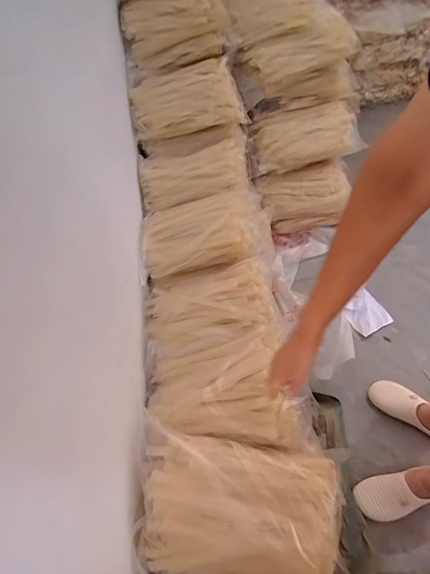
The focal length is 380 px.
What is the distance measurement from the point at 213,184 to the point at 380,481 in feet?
3.10

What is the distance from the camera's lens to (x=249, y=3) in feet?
4.09

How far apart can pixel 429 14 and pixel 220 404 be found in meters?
1.79

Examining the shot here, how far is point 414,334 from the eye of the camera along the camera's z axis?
1191mm

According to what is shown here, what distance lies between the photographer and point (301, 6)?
1190 mm

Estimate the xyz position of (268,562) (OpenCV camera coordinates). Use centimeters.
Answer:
(9.4, 48.1, 66.4)

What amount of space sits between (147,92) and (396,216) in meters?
1.14

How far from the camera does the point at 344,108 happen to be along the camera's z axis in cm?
129.9

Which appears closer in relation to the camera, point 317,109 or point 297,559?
point 297,559

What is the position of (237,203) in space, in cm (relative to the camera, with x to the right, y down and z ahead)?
(6.5, -24.7, 111.2)

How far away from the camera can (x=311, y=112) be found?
1267mm

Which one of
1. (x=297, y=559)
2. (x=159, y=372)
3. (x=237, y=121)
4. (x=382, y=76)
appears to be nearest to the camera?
(x=297, y=559)

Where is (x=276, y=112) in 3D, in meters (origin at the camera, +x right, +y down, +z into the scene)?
(0.215, -0.610, 1.305)

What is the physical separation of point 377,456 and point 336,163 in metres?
1.00

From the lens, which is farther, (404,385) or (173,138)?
(173,138)

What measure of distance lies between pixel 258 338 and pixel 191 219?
42.4 centimetres

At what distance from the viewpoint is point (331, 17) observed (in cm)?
119.9

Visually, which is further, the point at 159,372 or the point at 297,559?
the point at 159,372

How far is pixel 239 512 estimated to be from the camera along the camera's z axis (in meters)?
0.68

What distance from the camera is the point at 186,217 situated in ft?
3.67

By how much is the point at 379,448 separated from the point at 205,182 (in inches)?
35.74

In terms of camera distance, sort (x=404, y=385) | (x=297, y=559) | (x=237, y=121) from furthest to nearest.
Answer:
(x=237, y=121)
(x=404, y=385)
(x=297, y=559)

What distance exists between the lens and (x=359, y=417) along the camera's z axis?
1085mm
